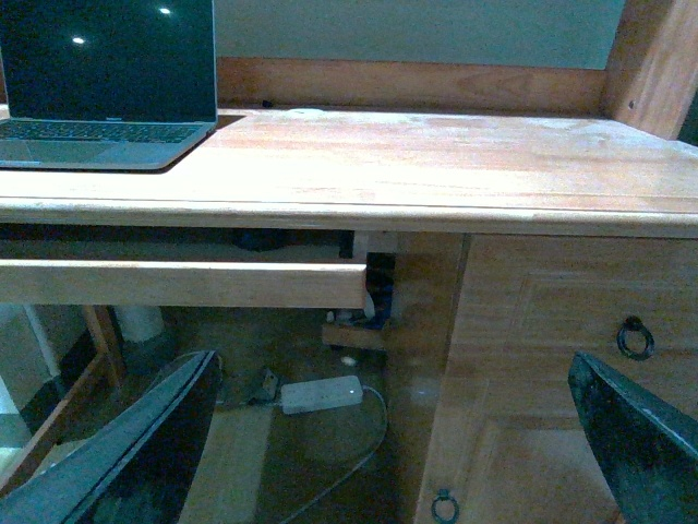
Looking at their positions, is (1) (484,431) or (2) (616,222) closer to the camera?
(2) (616,222)

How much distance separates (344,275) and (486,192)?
0.567 ft

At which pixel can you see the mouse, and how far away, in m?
[263, 237], 0.392 m

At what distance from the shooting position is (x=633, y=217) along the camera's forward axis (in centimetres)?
38.7

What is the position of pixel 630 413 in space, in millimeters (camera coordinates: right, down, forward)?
(52, 27, 80)

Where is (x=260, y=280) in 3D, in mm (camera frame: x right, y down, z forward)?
(-77, 11, 373)

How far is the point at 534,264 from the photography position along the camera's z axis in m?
0.42

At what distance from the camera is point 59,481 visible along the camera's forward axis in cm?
6.2

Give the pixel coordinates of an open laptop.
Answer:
[103, 78]

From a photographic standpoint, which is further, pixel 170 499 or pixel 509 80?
pixel 509 80

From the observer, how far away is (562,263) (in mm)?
420

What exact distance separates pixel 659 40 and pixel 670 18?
0.101 feet

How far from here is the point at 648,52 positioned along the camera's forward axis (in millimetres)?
682

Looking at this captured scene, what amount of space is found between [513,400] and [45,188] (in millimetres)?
557

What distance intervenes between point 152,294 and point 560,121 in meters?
0.69

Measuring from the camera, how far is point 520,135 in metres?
0.65

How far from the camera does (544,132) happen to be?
664mm

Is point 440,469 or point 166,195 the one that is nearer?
point 166,195

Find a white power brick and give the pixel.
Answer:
(321, 393)

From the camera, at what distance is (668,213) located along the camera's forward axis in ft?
1.29
